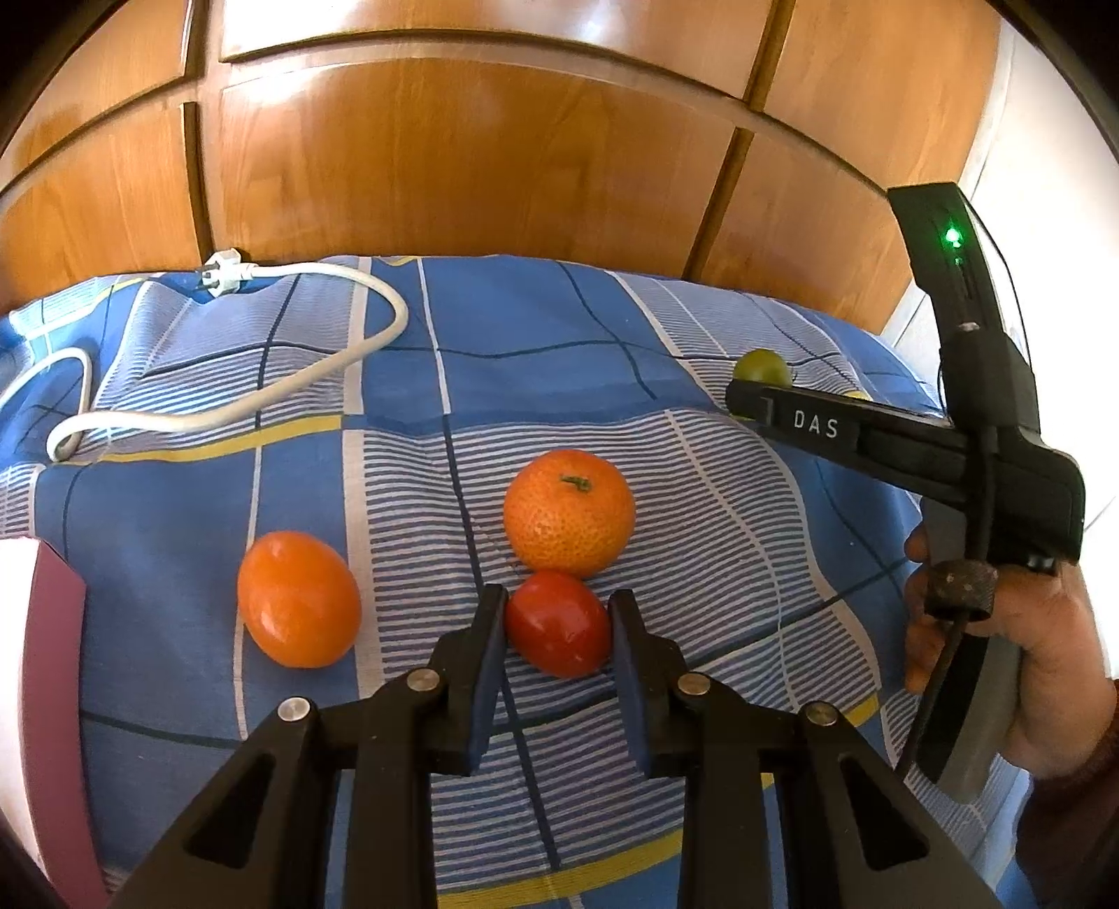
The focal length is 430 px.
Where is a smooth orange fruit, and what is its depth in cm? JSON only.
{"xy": [297, 591], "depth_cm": 8.6}
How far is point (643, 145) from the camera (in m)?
0.232
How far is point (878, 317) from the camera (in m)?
0.444
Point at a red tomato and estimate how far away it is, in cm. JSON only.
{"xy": [557, 626], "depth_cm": 10.4}
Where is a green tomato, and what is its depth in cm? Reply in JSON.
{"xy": [763, 364], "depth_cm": 20.4}
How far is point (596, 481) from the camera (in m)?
0.119
